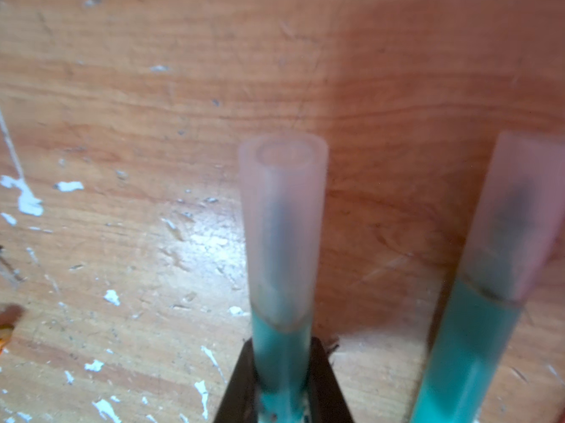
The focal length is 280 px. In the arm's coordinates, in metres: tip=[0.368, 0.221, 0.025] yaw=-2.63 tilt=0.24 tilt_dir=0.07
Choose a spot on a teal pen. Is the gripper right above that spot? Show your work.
Teal pen: pixel (279, 367)
Spot straight below the gripper: (279, 353)
Gap right in the image ≈ 0.004 m
Gap up in the image ≈ 0.013 m (measured parallel to the ground, though from here the point appears below the landing spot)
Image right, in the arm's axes = (cos(yaw), sin(yaw)) = (cos(-2.63), sin(-2.63)) = (-0.872, -0.490)
Image up, in the arm's axes = (-sin(yaw), cos(yaw)) = (0.490, -0.872)
Move = gap right × image right + gap up × image up = 0.004 × (-0.872, -0.490) + 0.013 × (0.490, -0.872) = (0.003, -0.013) m
Goal = tip + move = (0.368, 0.221) + (0.003, -0.013) = (0.371, 0.208) m
Length of the move = √(0.003² + (-0.013)²) = 0.013 m
Lined up (within 0.02 m)? 0.013 < 0.02, so yes
